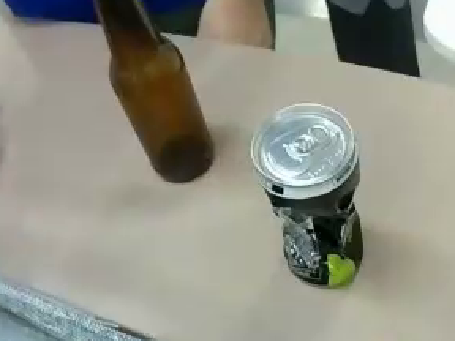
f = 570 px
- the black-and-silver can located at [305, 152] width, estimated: 47 mm
